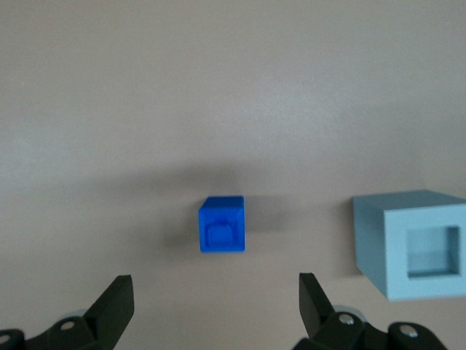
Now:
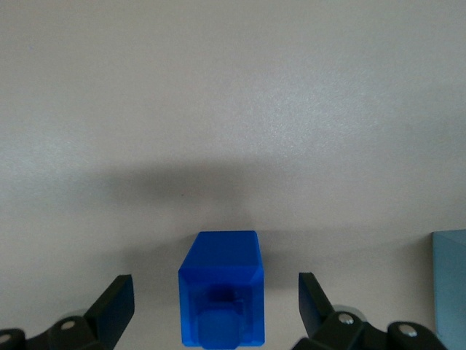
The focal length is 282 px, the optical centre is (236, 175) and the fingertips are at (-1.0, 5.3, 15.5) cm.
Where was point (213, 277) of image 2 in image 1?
[216, 213]
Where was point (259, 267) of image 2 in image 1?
[242, 209]
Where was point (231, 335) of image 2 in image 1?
[224, 240]
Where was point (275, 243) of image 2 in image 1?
[254, 203]
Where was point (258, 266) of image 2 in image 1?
[241, 208]
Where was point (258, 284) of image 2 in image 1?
[241, 217]
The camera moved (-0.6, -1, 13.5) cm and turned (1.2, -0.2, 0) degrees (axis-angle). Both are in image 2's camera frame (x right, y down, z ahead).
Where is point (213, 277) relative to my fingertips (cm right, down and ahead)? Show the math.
Same point in image 1: (216, 213)
Lens distortion: small
Without the rotation = (216, 213) rotated by (-1.2, 0.2, 0) degrees = (217, 219)
Disparity in y = 219 - 277 = -58 px
Pixels from centre = 219 - 175 = 44 px
Depth = (focal length * move down - pixels from centre * move ahead) / disparity = (282 * (-1) - 44 * 13.5) / (-58) = (-282 - 594) / (-58) = -876 / (-58) = 15.1 cm
Right of the camera = (x - centre x) * depth / focal length = (213 - 236) * 15.1 / 282 = -1.2 cm
Down from the camera = (y - centre y) * depth / focal length = (277 - 175) * 15.1 / 282 = 5.5 cm
Offset = (right, down, depth) - fingertips = (-1.2, 5.5, 15.1) - (-1.0, 5.3, 15.5) = (-0.2, 0.2, -0.4) cm
Would the fingertips close on that exact spot? yes
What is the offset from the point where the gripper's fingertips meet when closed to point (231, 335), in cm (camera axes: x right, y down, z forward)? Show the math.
Same point in image 1: (224, 240)
Lens distortion: small
Without the rotation = (224, 240) rotated by (-1.2, 0.2, 0) degrees = (225, 246)
Disparity in y = 246 - 335 = -89 px
Pixels from centre = 246 - 175 = 71 px
Depth = (focal length * move down - pixels from centre * move ahead) / disparity = (282 * (-1) - 71 * 13.5) / (-89) = (-282 - 958.5) / (-89) = -1240.5 / (-89) = 13.9 cm
Right of the camera = (x - centre x) * depth / focal length = (231 - 236) * 13.9 / 282 = -0.2 cm
Down from the camera = (y - centre y) * depth / focal length = (335 - 175) * 13.9 / 282 = 7.9 cm
Offset = (right, down, depth) - fingertips = (-0.2, 7.9, 13.9) - (-1.0, 5.3, 15.5) = (0.8, 2.6, -1.6) cm
Would the fingertips close on that exact spot? no
